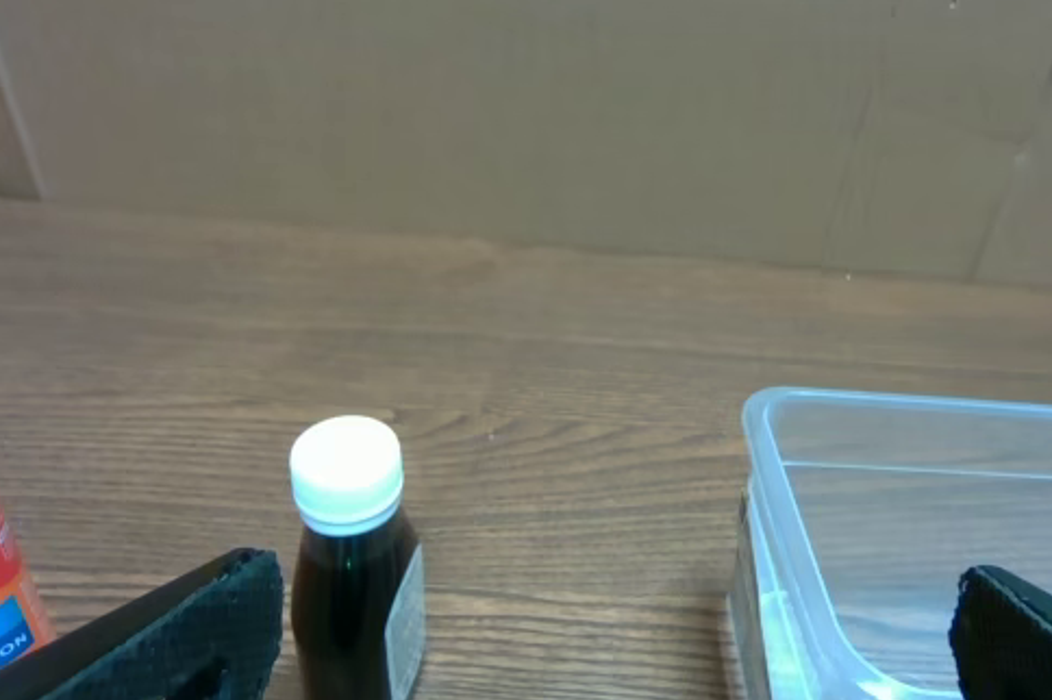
Say the white cap at pixel 344,455 is blown rightward. Does it drift toward the edge or the middle of the image?
Answer: the middle
Which image direction, right or left, takes a centred tool away from the white cap at pixel 344,455?
Answer: right
Should the operator aim the camera further left or right to frame the dark bottle at pixel 359,570 in the middle?
Answer: left
Assuming x increases rightward, does the dark bottle at pixel 359,570 have a smaller x-coordinate than the image's centre pixel?
Answer: yes
